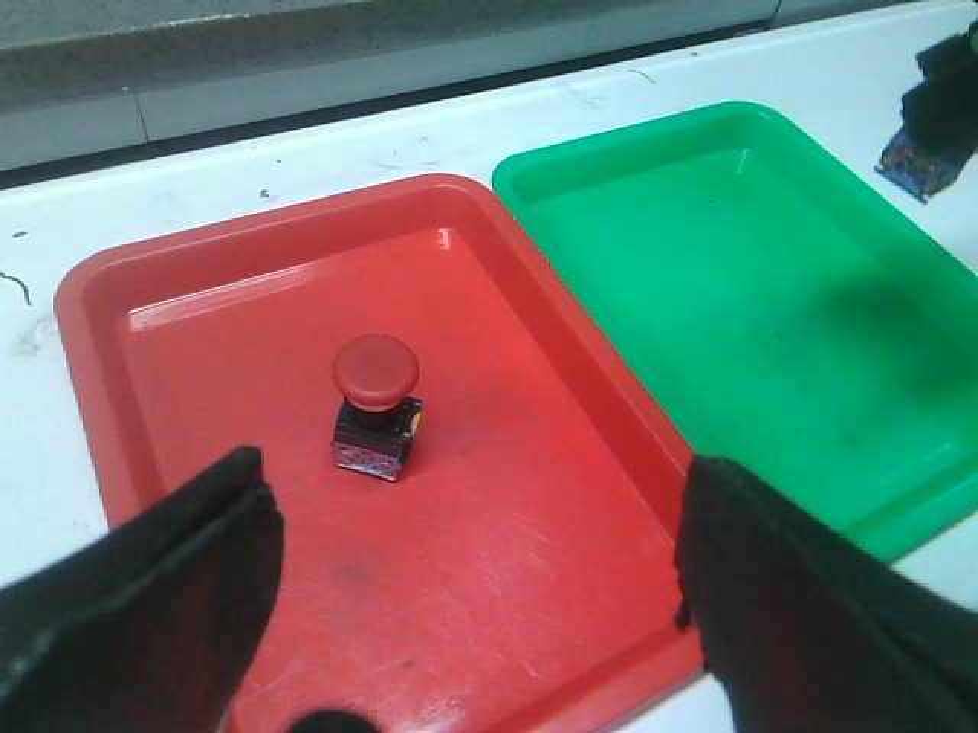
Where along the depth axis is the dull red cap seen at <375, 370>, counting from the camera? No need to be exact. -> 13 in
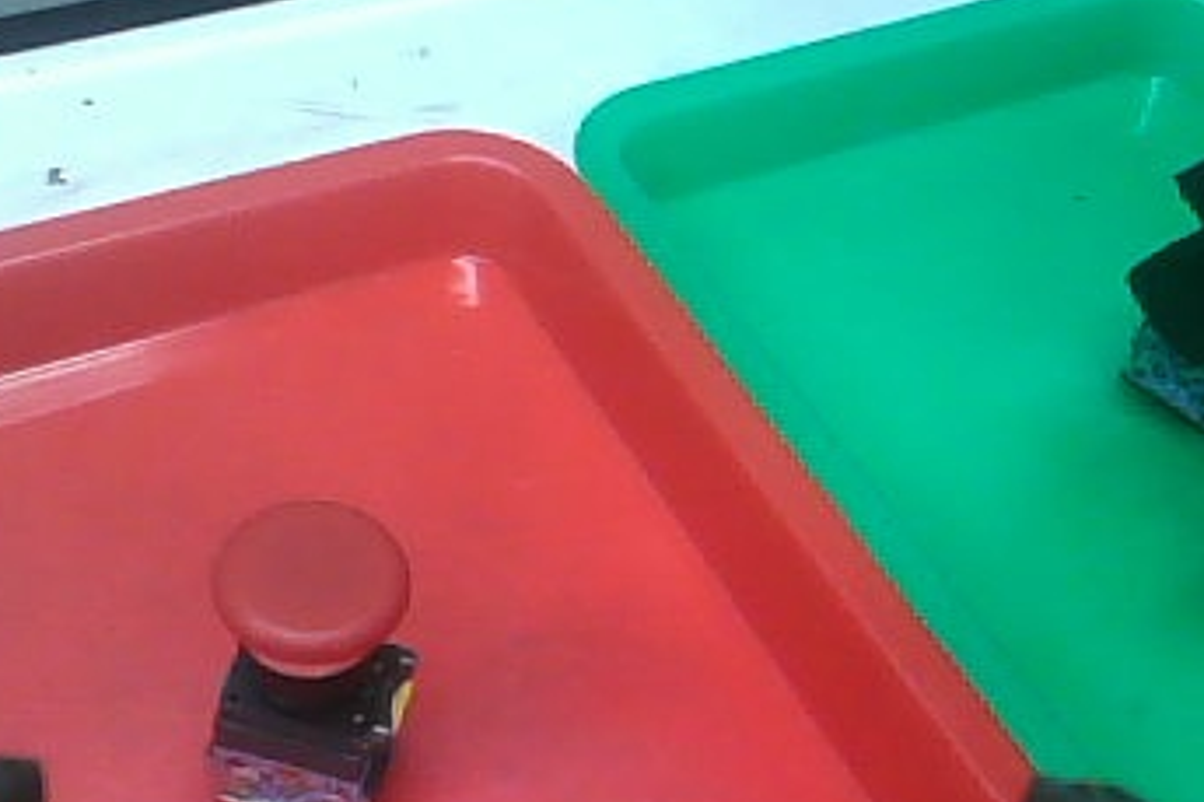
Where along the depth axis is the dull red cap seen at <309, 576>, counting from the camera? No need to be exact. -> 13 in
